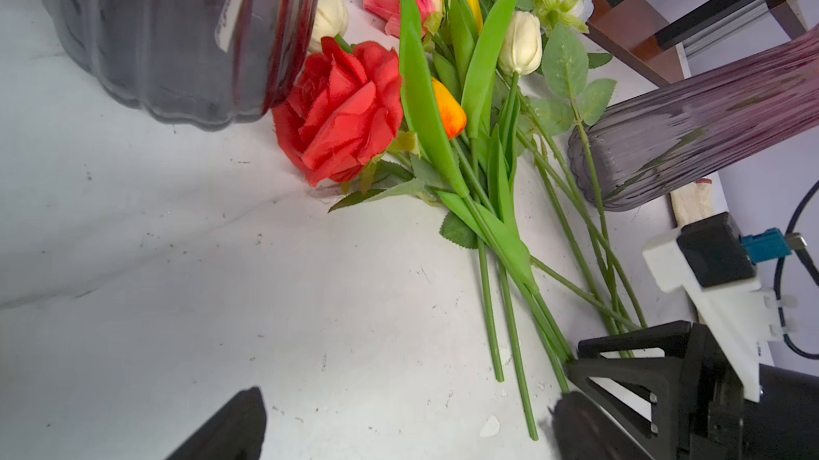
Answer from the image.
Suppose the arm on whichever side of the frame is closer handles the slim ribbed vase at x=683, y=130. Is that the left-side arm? no
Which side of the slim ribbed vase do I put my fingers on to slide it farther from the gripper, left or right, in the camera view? left
